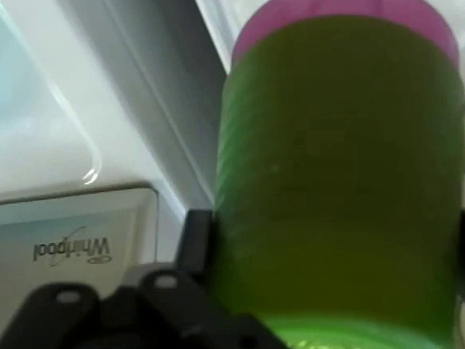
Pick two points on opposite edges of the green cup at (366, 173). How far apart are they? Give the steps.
Physical size ≈ 6.6 cm
Edges: (218, 166), (462, 179)
Size in the image = √((462 − 218)² + (179 − 166)²) = 244 px
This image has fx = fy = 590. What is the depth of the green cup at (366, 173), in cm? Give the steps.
Depth = focal length × physical size / size in the image = 590 × 6.6 / 244 = 16.0 cm
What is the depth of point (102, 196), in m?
0.417
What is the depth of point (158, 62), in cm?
40.8
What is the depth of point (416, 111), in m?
0.154
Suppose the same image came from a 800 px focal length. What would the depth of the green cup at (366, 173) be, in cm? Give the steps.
Depth = focal length × physical size / size in the image = 800 × 6.6 / 244 = 21.6 cm
